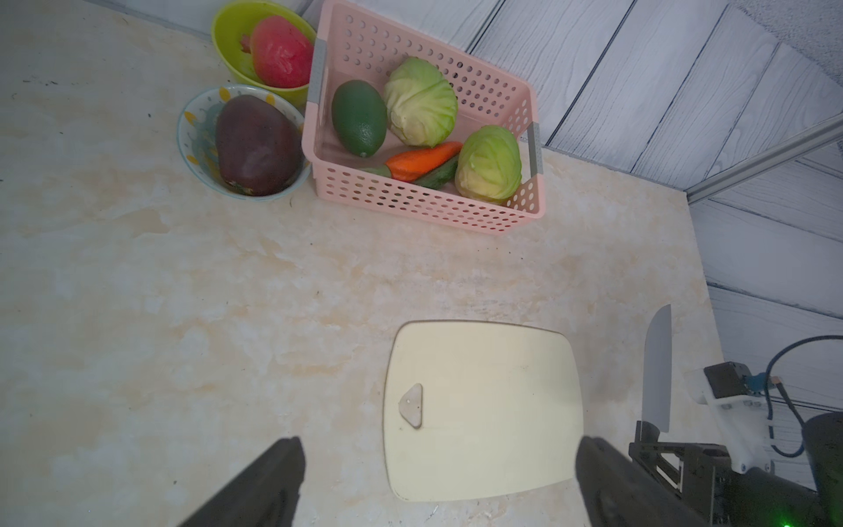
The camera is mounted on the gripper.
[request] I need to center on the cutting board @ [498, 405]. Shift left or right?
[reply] Right, no doubt.
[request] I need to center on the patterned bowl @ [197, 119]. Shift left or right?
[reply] Left, no doubt.
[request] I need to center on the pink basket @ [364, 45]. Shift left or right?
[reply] Left, no doubt.
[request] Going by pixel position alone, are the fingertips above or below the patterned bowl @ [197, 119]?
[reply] In the picture, the fingertips are below the patterned bowl @ [197, 119].
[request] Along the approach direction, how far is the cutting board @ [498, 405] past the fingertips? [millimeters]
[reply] I'd say 207 mm.
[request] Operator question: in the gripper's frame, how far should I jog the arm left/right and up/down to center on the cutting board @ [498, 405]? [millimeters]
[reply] To center the cutting board @ [498, 405] on the tool axis, the gripper moves 94 mm to the right and 231 mm down.
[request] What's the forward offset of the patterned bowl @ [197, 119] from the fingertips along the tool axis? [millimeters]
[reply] Approx. 260 mm.
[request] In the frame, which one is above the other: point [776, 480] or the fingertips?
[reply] The fingertips appear above point [776, 480] in the frame.
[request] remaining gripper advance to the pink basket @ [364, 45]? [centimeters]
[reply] Close to 40.2 cm.
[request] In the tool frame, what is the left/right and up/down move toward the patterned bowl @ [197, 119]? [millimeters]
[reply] It's 225 mm to the left and 82 mm up in the gripper's frame.
